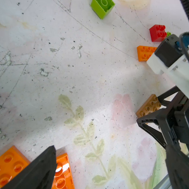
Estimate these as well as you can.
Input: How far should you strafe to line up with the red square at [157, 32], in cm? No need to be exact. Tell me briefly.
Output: 11 centimeters to the right to line up with the red square at [157, 32].
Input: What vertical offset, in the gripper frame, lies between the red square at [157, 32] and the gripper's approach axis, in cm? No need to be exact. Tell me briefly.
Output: It's 7 centimeters up.
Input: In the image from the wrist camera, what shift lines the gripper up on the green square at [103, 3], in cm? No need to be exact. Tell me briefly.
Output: Shift 2 centimeters to the left and 12 centimeters up.
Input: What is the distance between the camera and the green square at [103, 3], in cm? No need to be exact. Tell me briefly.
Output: Close to 21 centimeters.
